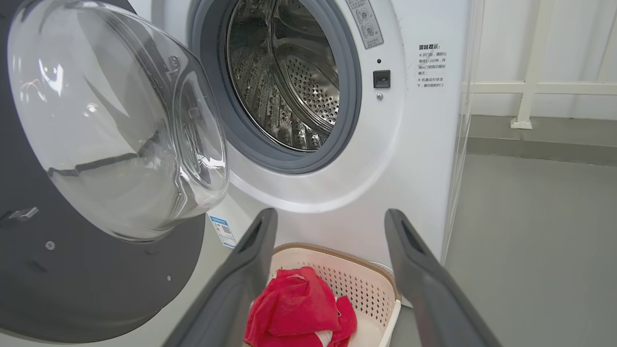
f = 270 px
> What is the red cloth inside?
A plastic laundry basket
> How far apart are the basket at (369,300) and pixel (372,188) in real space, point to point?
~0.261 m
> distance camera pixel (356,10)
~0.347 m
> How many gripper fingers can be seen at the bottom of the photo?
Two
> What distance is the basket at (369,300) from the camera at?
~0.538 m
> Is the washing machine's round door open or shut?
The washing machine's door is open.
